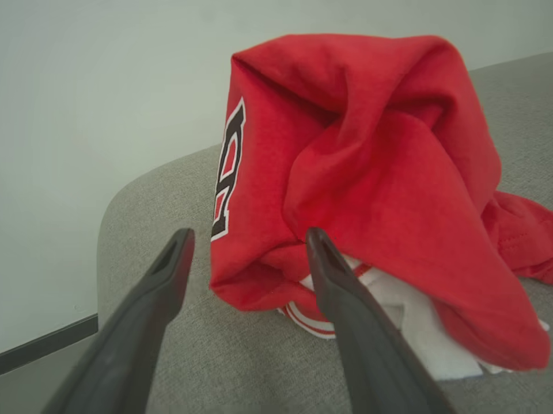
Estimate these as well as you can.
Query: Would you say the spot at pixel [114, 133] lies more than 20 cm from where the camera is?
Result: Yes.
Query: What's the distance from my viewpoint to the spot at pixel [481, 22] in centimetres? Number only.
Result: 53.6
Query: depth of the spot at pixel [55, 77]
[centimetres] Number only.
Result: 31.6
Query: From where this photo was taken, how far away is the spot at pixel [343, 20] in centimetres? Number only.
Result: 42.0
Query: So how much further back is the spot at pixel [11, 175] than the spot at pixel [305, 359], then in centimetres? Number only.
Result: 22.2
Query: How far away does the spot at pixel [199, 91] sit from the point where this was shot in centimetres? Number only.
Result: 39.5
